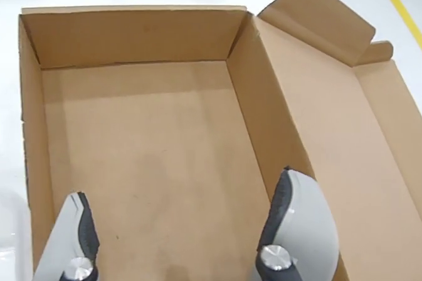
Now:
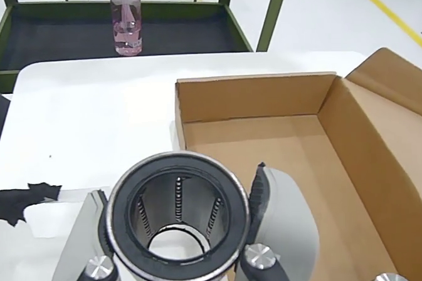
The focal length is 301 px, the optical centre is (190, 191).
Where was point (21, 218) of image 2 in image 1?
out of view
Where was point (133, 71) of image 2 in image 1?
out of view
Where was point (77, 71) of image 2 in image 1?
out of view
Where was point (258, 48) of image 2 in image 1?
out of view
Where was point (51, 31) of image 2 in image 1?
out of view
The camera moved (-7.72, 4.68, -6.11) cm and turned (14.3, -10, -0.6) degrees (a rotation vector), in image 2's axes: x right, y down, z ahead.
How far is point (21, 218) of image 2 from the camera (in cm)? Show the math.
Same point in image 1: out of view, so can't triangulate
Estimated depth: about 24.0 cm
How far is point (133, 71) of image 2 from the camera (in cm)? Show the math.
Same point in image 1: out of view, so can't triangulate
Estimated depth: about 47.3 cm
